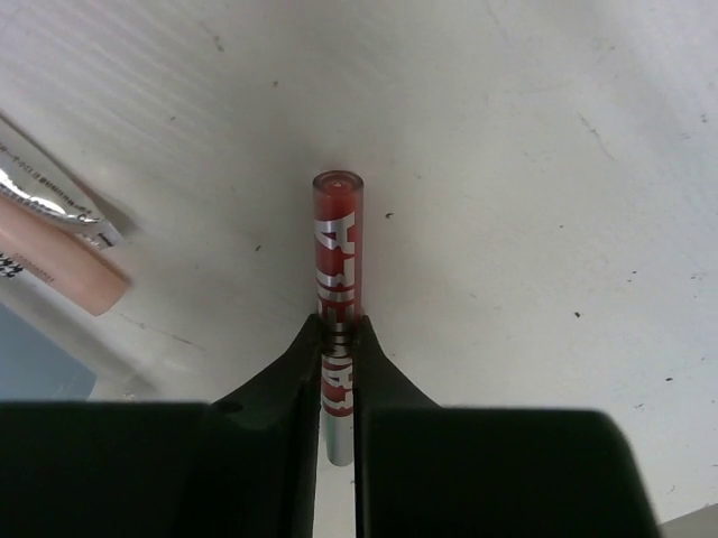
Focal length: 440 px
Query: Compute the depth of the slim red tube near (336, 241) in camera coordinates. I need it in cm.
Result: ~11.5 centimetres
Query: Please verify whether the lens is less than 8 centimetres from the spot at (644, 120).
Result: No
Query: I need the depth offset of the spot at (485, 201) relative to the spot at (118, 55), please. I need it in cm.
Result: ~3.1 centimetres
Query: What's the depth of the spot at (387, 141) in this frame, in cm?
Result: ~10.9 centimetres
Query: Depth estimate for the spot at (495, 380), please. I need it in cm.
Result: ~17.8 centimetres
Query: Compute the depth of the spot at (61, 243) in camera coordinates. I need it in cm.
Result: ~11.7 centimetres
Query: Is it more than 20 centimetres from the camera to the spot at (19, 253)?
Result: No
